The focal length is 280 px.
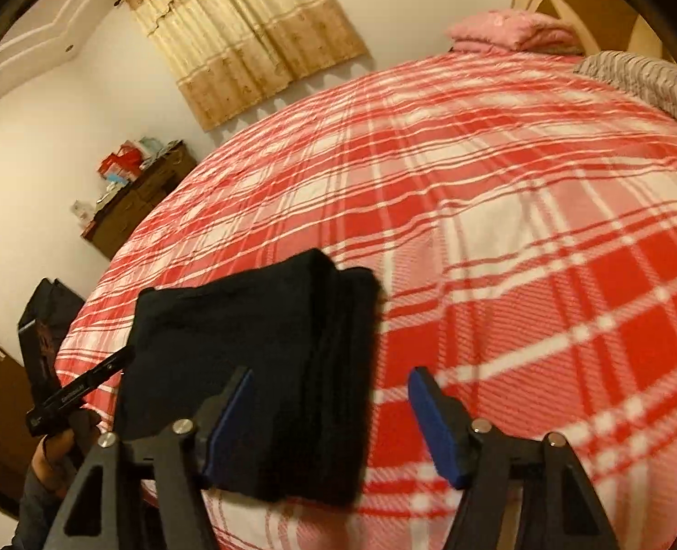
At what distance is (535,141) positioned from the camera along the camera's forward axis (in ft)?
0.704

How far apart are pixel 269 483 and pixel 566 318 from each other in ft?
0.522

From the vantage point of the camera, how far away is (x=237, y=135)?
50.08 inches

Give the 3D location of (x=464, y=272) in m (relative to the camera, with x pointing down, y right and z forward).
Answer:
(-0.003, 0.069, 0.143)

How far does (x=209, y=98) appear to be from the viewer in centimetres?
187.9

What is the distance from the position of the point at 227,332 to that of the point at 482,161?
260mm

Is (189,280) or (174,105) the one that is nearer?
(189,280)

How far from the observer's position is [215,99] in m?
1.892

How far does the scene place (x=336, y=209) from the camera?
269 millimetres

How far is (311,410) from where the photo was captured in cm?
12.3

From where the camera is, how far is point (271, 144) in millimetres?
655

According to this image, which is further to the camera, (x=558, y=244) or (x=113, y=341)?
(x=113, y=341)

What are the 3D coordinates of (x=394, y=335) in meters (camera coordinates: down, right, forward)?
(0.032, 0.031, 0.149)

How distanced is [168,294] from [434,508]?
0.851ft

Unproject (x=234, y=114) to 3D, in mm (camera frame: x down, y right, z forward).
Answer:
(-1401, -875, 2015)

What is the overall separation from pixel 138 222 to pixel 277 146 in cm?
172.8

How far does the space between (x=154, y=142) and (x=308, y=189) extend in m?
2.848

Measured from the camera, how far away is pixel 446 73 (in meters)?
0.575

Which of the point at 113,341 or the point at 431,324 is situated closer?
the point at 431,324

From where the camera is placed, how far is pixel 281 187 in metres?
0.388

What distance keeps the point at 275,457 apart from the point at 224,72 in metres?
2.545

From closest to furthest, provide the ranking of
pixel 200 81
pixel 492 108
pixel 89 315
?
pixel 492 108, pixel 89 315, pixel 200 81

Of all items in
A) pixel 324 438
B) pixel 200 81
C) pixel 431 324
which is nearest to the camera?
pixel 324 438
